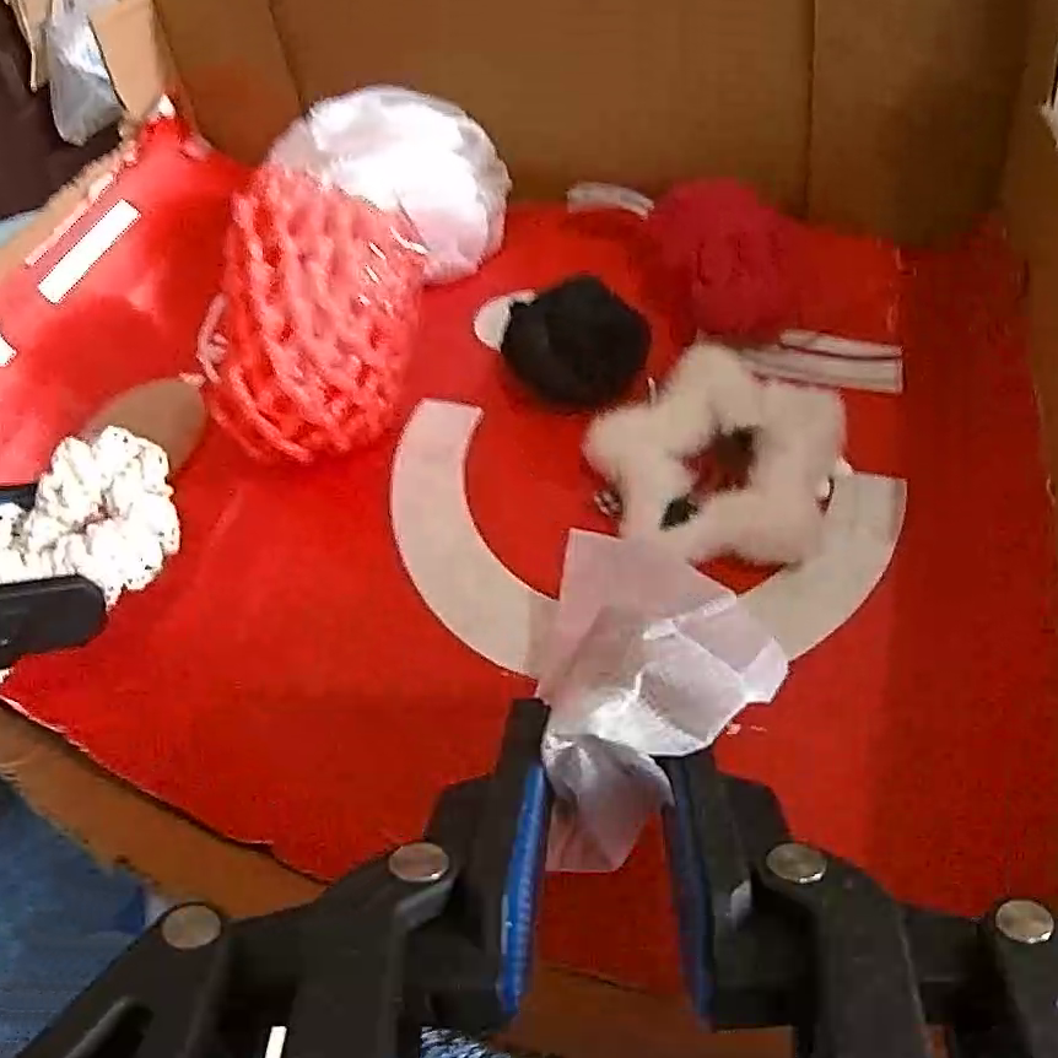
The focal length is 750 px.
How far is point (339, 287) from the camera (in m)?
0.173
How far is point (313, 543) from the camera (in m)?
0.190
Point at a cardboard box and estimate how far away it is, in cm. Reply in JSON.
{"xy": [847, 41], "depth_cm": 19.6}
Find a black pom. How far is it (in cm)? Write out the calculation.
Pixel: (575, 345)
Opposite edges: (531, 389), (618, 297)
Span in the image = sqrt((618 - 531)^2 + (389 - 297)^2) = 127 px
Physical span ≈ 3.4 cm
Depth = focal length * physical span / span in the image = 750 * 3.4 / 127 = 20.1 cm
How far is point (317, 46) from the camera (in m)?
0.244
